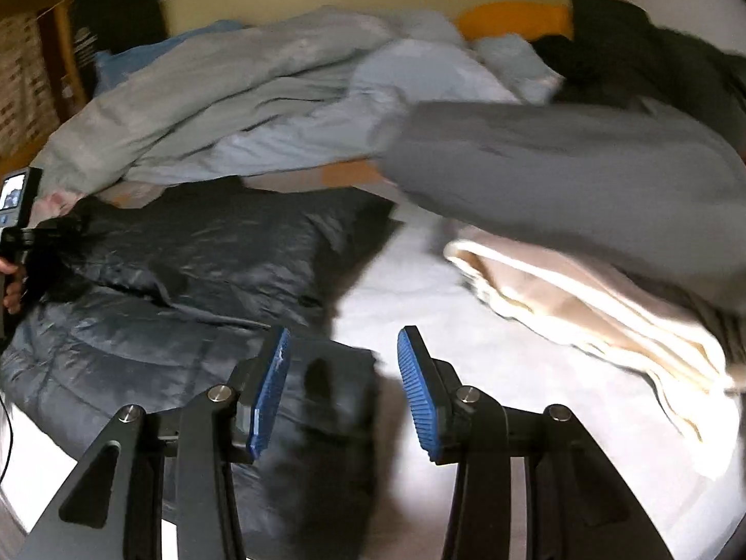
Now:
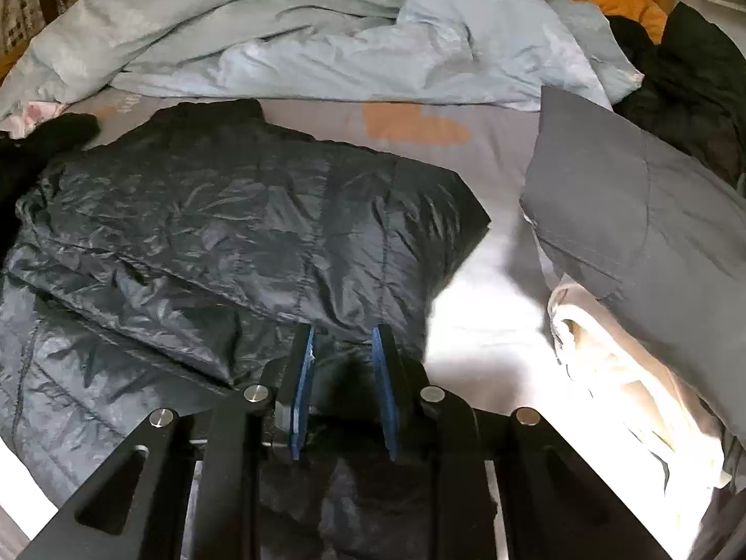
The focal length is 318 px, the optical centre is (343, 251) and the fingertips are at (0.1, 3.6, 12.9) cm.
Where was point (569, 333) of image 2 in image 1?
[474, 270]
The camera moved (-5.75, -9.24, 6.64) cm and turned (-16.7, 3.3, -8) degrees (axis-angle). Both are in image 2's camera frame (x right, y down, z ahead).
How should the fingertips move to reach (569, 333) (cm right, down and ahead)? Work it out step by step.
Same point in image 1: (474, 270)
Lens distortion: too large to triangulate
Depth by eye ≈ 16.0 cm
Right of the camera ≈ 14.4 cm
Down from the camera ≈ 5.2 cm
From the fingertips = (right, down, depth) − fingertips = (14.4, 5.2, 16.0) − (0.1, 3.6, 12.9) = (14.3, 1.6, 3.1) cm
Between the fingers? no
